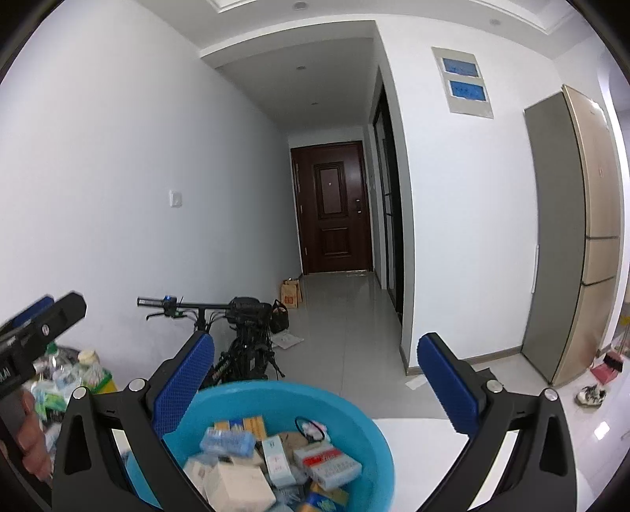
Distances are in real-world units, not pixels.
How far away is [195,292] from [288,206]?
2542 millimetres

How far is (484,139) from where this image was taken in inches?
39.97

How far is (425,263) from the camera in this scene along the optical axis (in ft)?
4.133

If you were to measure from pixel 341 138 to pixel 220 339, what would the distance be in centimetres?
349.7

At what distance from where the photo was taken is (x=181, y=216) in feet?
3.929

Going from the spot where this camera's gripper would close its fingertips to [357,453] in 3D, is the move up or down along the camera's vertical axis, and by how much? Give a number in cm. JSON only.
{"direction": "down", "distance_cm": 21.5}

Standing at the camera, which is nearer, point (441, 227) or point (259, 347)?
point (441, 227)

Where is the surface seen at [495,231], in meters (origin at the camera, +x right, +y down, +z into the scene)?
(1.078, -0.187, 1.134)

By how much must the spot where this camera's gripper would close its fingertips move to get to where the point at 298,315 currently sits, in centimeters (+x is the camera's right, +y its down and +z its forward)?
(-16.5, 53.1, 246.4)

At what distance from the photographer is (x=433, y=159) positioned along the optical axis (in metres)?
1.118

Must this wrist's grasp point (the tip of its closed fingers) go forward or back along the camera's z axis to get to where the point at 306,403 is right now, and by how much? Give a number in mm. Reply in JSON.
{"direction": "forward", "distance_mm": 206}

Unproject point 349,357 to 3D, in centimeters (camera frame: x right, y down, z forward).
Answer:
(27.3, 71.9, 174.6)

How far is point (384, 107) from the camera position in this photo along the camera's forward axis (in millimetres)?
1857

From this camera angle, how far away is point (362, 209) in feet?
12.570

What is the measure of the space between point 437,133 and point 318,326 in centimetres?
192.5

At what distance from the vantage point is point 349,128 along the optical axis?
11.579ft

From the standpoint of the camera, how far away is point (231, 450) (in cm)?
24.4

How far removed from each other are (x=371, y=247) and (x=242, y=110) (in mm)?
2872

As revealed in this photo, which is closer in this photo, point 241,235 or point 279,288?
point 241,235

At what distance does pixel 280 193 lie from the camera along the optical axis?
3.225 m

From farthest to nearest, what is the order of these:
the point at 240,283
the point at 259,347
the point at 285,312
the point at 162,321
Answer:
the point at 285,312 > the point at 240,283 > the point at 259,347 > the point at 162,321

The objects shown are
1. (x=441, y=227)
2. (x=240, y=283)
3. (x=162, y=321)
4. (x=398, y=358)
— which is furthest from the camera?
(x=240, y=283)

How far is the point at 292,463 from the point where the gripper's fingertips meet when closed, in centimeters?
27.4

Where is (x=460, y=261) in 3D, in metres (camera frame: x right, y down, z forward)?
(0.851, -0.010, 1.219)

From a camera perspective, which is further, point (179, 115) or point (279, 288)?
point (279, 288)

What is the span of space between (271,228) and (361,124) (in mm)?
2297

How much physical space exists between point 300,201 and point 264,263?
6.037 ft
